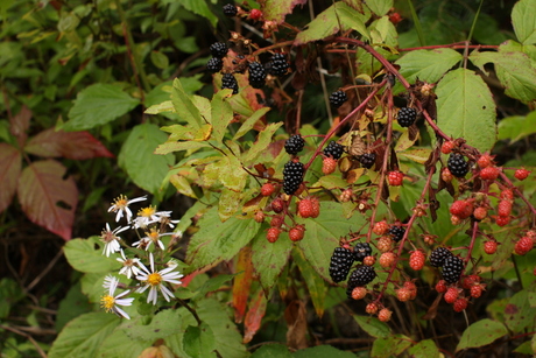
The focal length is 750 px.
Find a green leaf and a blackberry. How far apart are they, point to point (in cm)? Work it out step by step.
Green leaf: pixel (466, 109), depth ≈ 45.0 cm
Blackberry: pixel (340, 264), depth ≈ 40.4 cm
Difference in the image plane ≈ 11.9 cm
Depth difference = 45.0 − 40.4 = 4.6 cm
Straight-line distance = √(difference in the image plane² + depth difference²) = √(11.9² + 4.6²) = 12.8 cm
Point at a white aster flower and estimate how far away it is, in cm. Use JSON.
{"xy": [157, 281], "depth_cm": 45.5}
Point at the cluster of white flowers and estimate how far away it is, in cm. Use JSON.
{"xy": [136, 264], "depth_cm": 47.1}
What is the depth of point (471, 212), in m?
0.393
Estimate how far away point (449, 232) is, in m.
0.536
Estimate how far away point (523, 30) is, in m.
0.480
